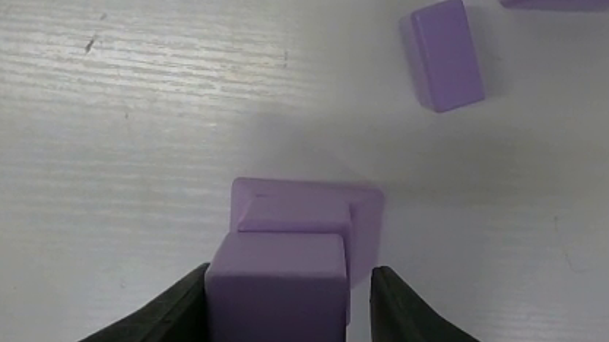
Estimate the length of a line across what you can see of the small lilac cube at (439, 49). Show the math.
True span ≈ 2.9 cm
Endpoints: (429, 6), (454, 108)
Span in the image = sqrt((454 - 429)^2 + (108 - 6)^2) = 105 px
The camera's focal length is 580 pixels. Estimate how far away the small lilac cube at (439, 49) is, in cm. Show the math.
Depth = focal length * true span / span in the image = 580 * 2.9 / 105 = 16.0 cm
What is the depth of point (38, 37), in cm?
19.0
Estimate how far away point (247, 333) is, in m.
0.12
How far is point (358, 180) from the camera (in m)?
0.20
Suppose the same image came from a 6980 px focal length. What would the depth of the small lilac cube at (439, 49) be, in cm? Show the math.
Depth = focal length * true span / span in the image = 6980 * 2.9 / 105 = 192.8 cm
